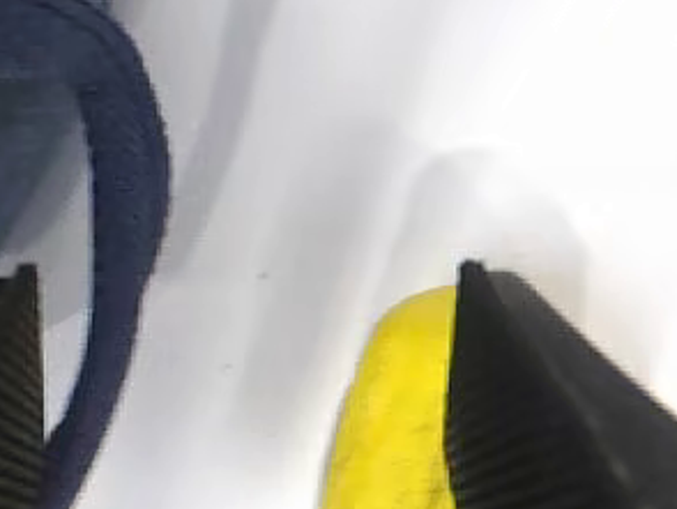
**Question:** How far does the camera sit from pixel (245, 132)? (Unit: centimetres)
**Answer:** Maybe 30.9 cm.

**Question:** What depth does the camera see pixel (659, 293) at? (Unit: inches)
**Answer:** Approximately 9.9 in.

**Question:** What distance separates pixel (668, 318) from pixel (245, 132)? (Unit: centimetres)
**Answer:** Best guess: 12.1 cm.

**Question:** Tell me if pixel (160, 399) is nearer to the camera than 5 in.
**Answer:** No

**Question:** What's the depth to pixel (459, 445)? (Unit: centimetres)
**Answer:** Estimated at 12.0 cm.

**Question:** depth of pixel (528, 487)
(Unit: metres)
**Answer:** Around 0.099 m.

